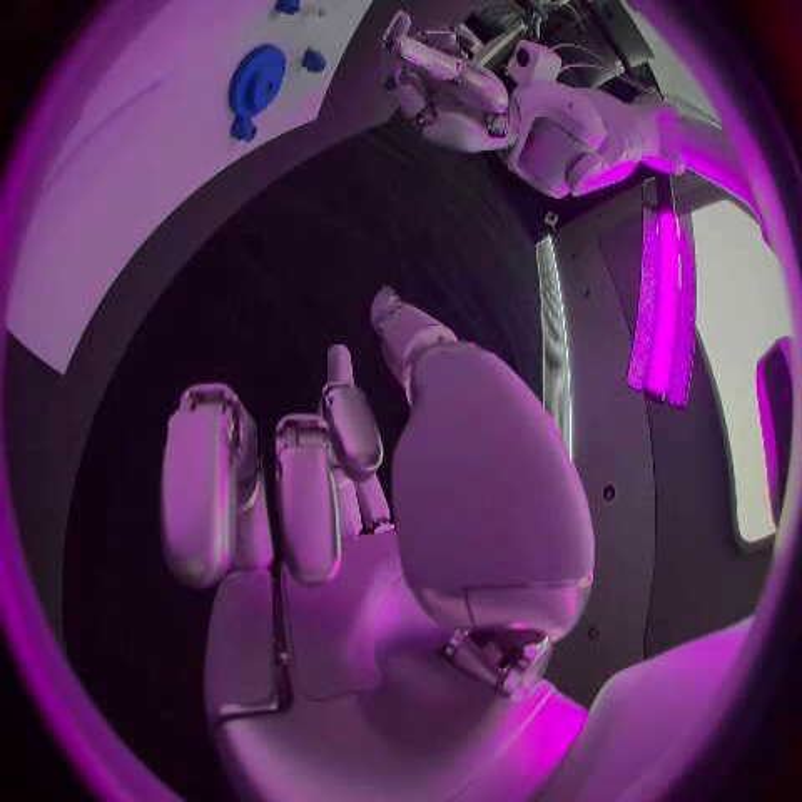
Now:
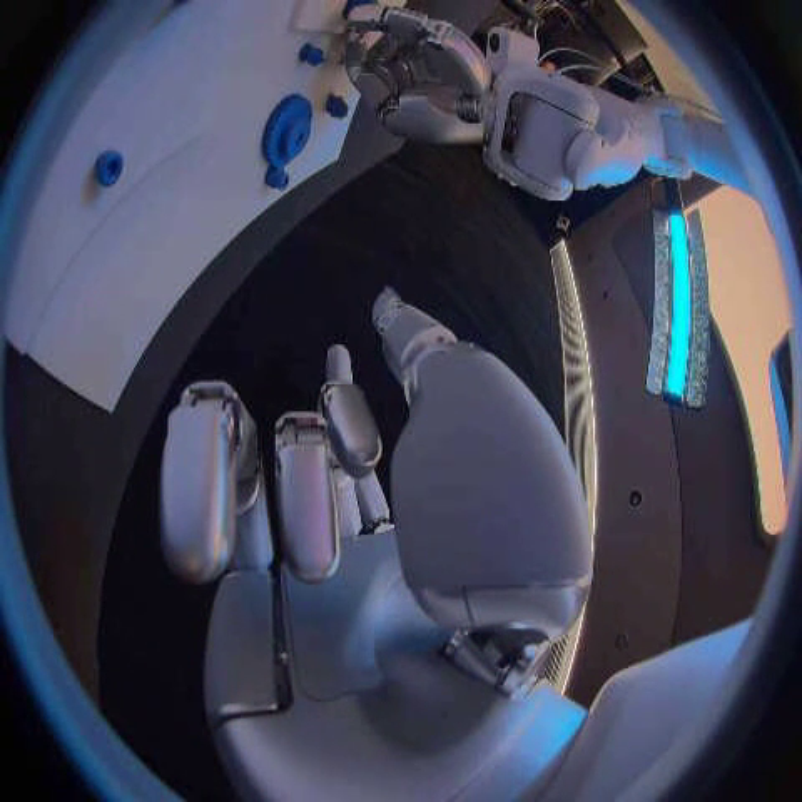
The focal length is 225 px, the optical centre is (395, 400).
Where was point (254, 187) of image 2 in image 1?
[220, 140]
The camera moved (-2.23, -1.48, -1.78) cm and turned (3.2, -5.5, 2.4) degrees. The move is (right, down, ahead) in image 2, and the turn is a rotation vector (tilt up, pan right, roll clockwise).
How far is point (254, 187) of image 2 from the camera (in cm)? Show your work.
Match in image 1: (220, 140)
Lens distortion: too large to triangulate
Estimated depth ≈ 16.2 cm
